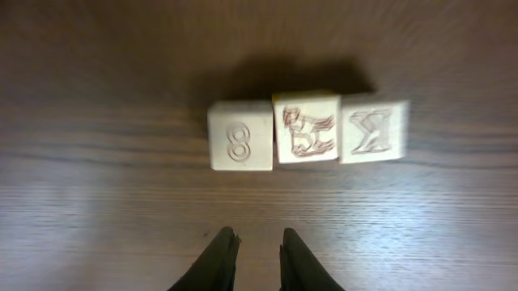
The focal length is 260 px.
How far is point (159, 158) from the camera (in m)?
0.164
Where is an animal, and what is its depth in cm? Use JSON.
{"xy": [304, 125], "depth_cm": 12.3}
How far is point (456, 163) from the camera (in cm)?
16.0
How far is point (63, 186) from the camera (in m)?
0.172
